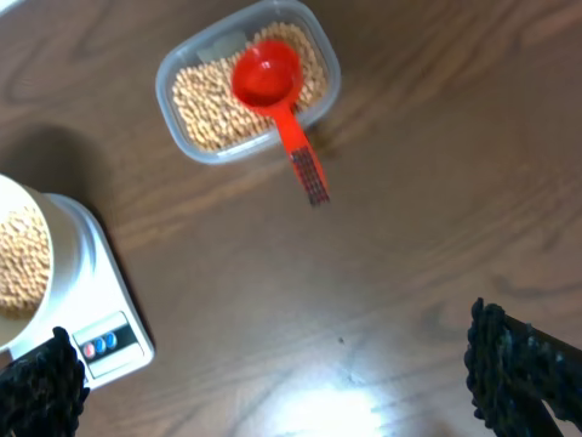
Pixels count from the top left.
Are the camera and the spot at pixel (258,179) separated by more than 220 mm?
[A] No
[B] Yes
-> [B]
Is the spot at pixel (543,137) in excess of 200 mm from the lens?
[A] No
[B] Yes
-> [B]
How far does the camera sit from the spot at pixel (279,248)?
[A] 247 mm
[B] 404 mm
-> [B]
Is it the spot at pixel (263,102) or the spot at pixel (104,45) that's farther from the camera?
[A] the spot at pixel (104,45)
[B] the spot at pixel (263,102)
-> [A]
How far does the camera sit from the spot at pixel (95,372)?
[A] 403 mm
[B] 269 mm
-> [A]
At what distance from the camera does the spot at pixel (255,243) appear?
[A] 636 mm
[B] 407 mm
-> [B]
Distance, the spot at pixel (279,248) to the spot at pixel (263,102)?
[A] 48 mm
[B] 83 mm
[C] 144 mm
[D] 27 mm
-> [C]
